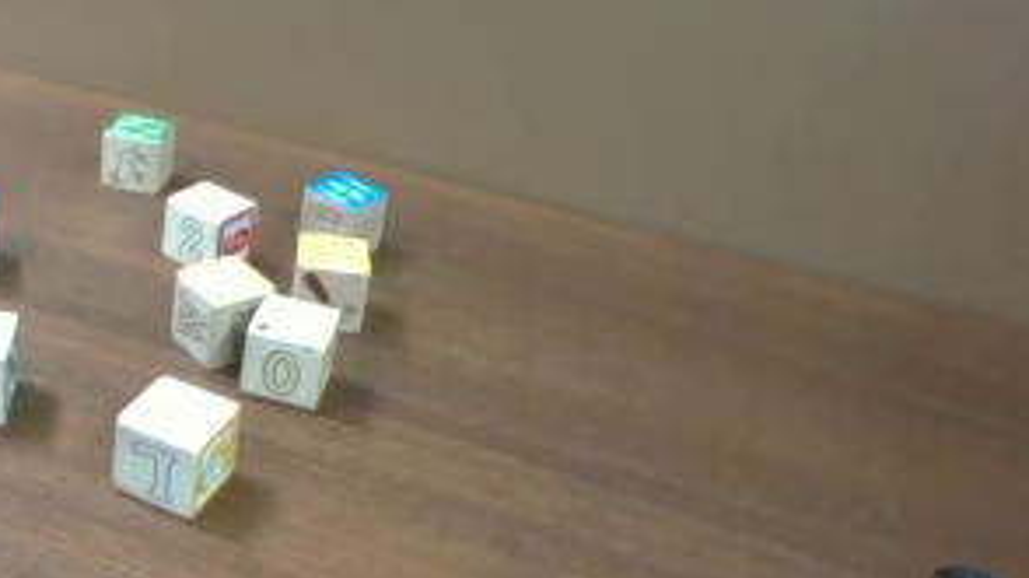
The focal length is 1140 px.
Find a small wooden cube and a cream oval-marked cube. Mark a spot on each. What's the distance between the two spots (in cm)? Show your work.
Small wooden cube: at (169, 464), depth ≈ 35.9 cm
Cream oval-marked cube: at (292, 327), depth ≈ 42.3 cm
Offset across the image ≈ 5.0 cm
Depth offset = 42.3 - 35.9 = 6.4 cm
Straight-line distance = sqrt(offset across the image^2 + depth offset^2) = sqrt(5.0^2 + 6.4^2) = 8.1 cm
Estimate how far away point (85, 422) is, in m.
0.40
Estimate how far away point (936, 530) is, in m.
0.41
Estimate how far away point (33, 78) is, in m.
0.68
